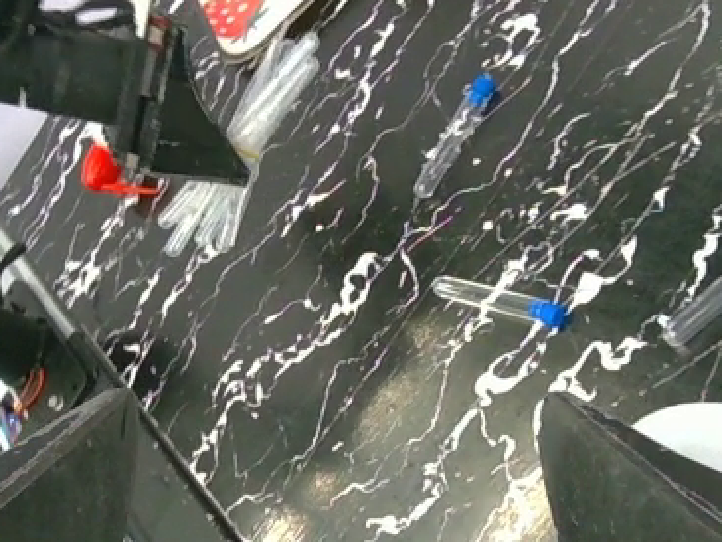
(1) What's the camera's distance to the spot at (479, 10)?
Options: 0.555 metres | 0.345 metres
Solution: 0.555 metres
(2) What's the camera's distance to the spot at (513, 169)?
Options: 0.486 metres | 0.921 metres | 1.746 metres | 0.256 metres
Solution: 0.486 metres
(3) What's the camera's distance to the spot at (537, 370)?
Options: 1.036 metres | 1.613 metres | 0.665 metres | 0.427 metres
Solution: 0.427 metres
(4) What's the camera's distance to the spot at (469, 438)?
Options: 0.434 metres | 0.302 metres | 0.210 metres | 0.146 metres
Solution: 0.434 metres
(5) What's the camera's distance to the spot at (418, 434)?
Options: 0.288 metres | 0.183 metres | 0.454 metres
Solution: 0.454 metres
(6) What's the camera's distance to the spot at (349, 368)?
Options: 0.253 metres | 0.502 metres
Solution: 0.502 metres
